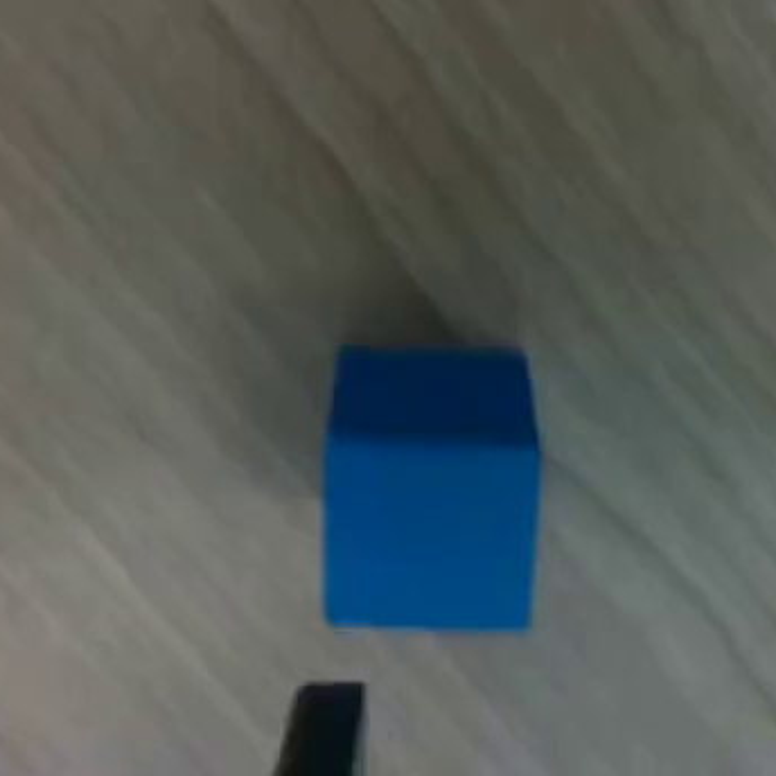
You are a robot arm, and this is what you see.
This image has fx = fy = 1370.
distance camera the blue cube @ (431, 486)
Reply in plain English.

About 0.159 m.

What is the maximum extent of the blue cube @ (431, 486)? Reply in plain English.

I make the blue cube @ (431, 486) about 0.035 m.

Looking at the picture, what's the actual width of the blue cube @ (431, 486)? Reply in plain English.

roughly 0.025 m

